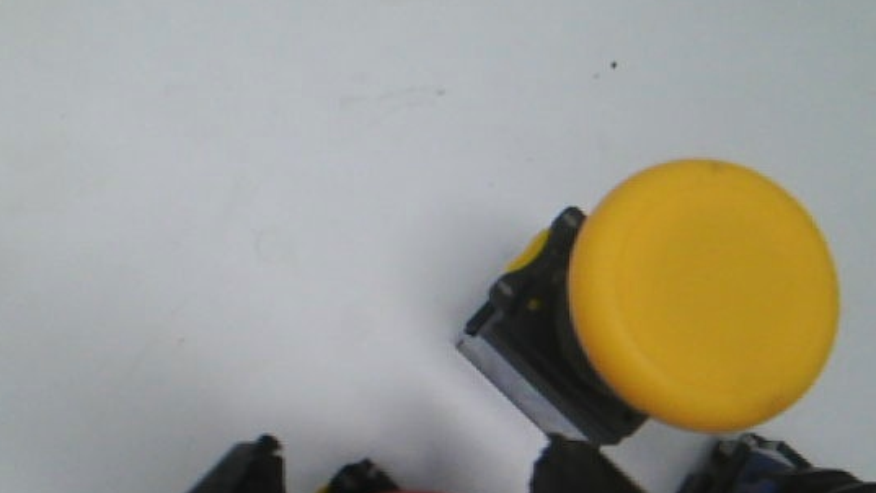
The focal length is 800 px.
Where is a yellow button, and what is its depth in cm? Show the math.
Pixel: (705, 281)
Edge pixels: (633, 176), (774, 413)
Span in pixels = √((774 - 633)² + (413 - 176)²) = 276 px
Real span ≈ 3.8 cm
Distance = focal length × real span / span in pixels = 800 × 3.8 / 276 = 11.0 cm
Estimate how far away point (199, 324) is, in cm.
17.6
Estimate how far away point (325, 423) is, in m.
0.18
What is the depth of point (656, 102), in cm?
20.2
